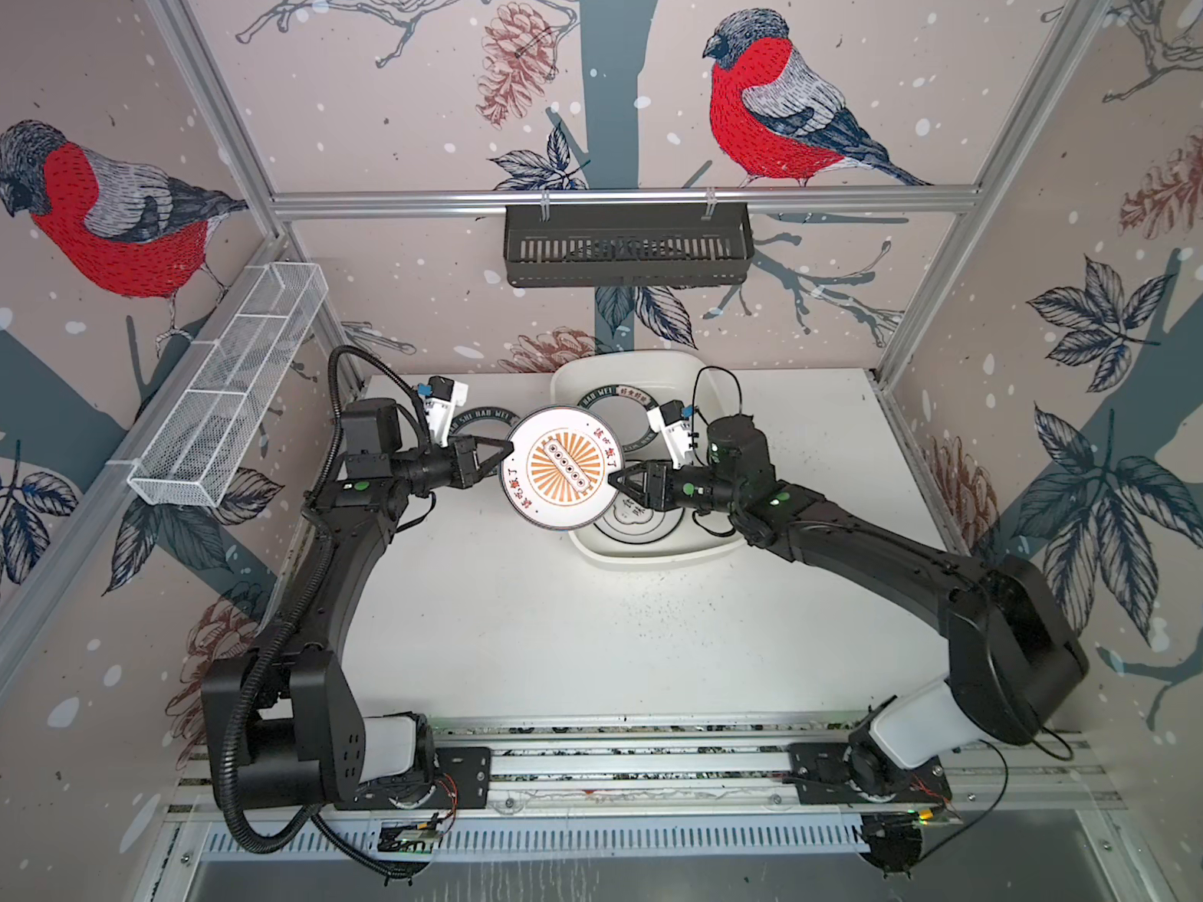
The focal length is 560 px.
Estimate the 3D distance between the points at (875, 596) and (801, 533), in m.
0.090
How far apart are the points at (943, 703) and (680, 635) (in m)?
0.398
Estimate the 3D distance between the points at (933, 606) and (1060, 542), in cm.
49.6
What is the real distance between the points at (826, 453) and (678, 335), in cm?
38.7
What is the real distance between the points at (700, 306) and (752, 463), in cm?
58.5
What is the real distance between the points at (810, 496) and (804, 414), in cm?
56.5
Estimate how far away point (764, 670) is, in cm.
84.9
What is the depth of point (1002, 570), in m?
0.468
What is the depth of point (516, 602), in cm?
92.0
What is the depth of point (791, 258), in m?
1.061
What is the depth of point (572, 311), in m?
1.146
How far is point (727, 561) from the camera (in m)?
0.951
